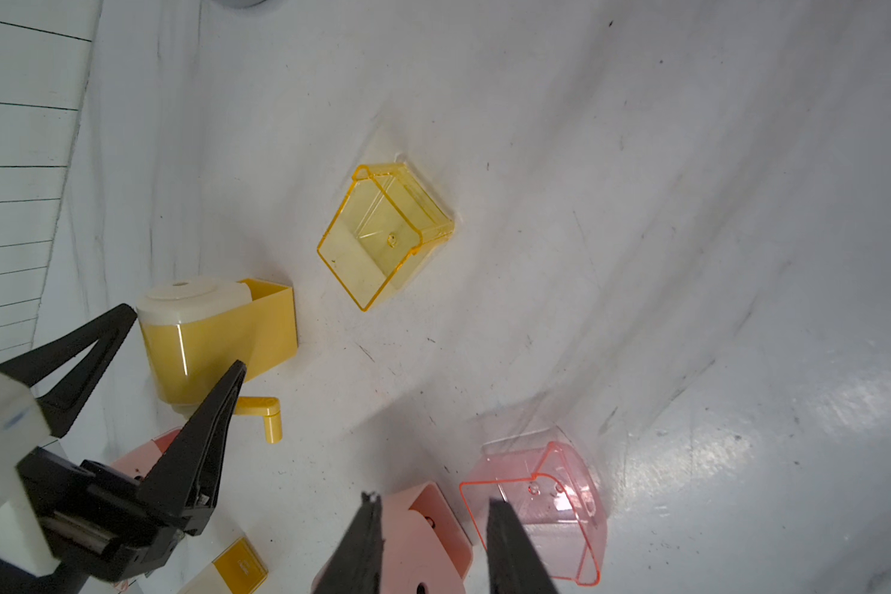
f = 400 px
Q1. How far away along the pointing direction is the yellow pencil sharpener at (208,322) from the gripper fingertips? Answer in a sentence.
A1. In the pointing direction, the distance still to close between the jaws and the yellow pencil sharpener at (208,322) is 0.141 m.

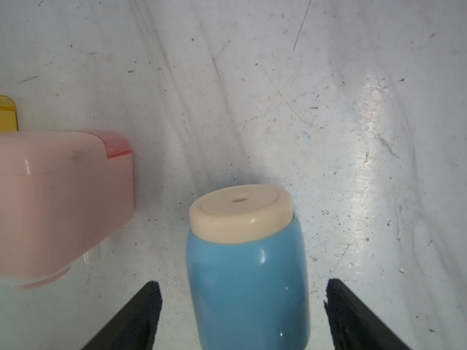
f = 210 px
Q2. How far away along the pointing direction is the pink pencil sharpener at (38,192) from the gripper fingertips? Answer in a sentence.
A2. In the pointing direction, the distance still to close between the jaws and the pink pencil sharpener at (38,192) is 0.019 m.

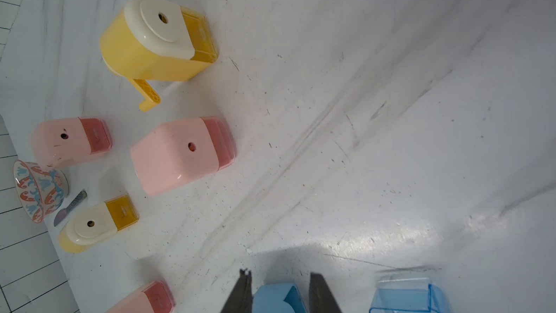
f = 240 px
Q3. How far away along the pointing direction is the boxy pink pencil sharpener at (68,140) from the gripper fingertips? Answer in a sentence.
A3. In the pointing direction, the distance still to close between the jaws and the boxy pink pencil sharpener at (68,140) is 0.243 m.

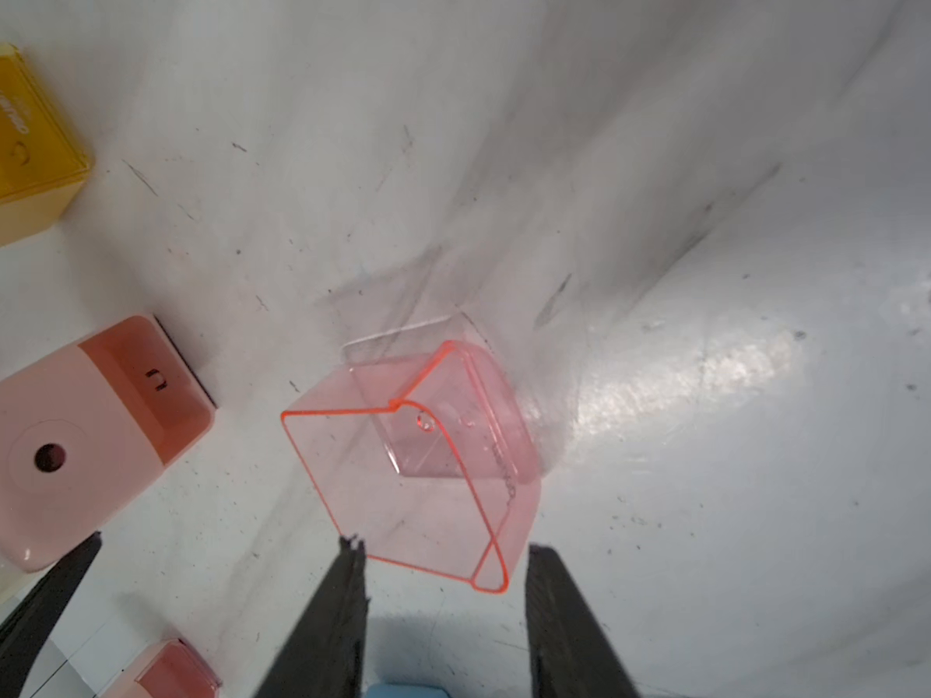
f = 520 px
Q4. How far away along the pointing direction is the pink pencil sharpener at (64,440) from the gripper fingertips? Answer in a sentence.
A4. In the pointing direction, the distance still to close between the jaws and the pink pencil sharpener at (64,440) is 0.067 m.

